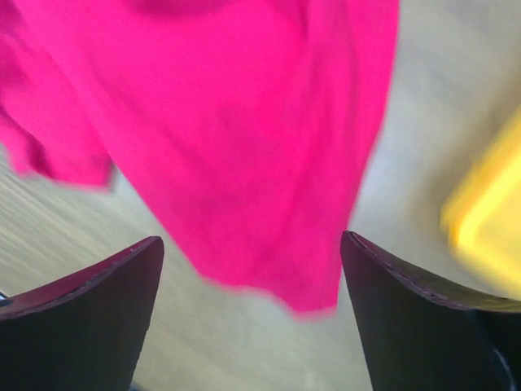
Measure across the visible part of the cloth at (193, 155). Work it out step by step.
Real size ≈ 32.2 cm
Edge pixels: (10, 155), (368, 155)
Apparent size = 368 - 10 = 358 px
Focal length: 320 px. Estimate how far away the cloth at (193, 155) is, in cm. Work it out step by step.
Distance from the camera = focal length × real size / apparent size = 320 × 32.2 / 358 = 28.8 cm
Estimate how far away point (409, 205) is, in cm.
27.8
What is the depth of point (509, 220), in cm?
27.3
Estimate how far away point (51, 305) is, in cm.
7.2
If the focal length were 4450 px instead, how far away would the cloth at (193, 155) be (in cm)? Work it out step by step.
Distance from the camera = focal length × real size / apparent size = 4450 × 32.2 / 358 = 400.3 cm
